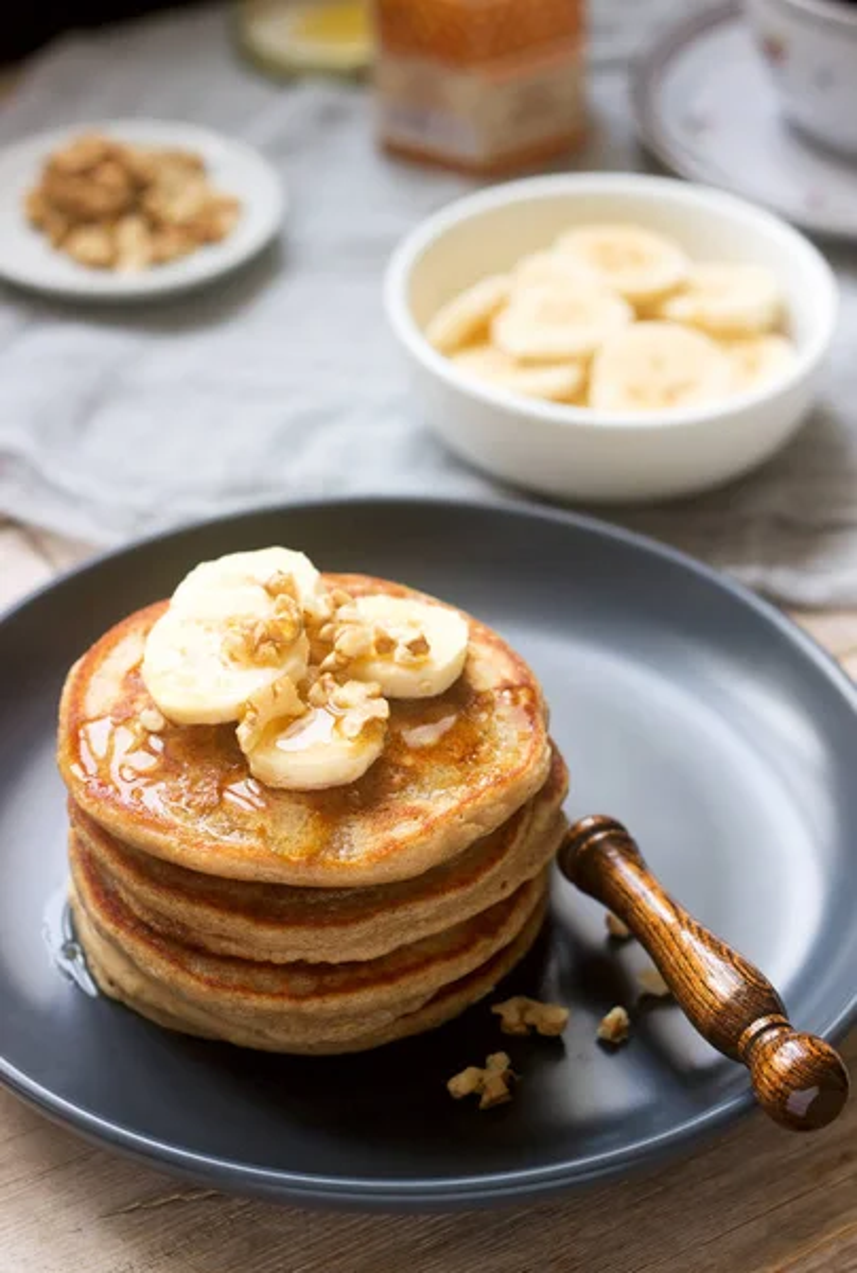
Question: Can I get the width of the white bowl at (582, 429)?
Answer: 12.3cm

Question: Looking at the picture, what's the actual width of the stack of pancakes?
Answer: Close to 10.0cm.

Question: the white bowl at (582, 429) or the stack of pancakes nearer to camera
Answer: Closer: the stack of pancakes

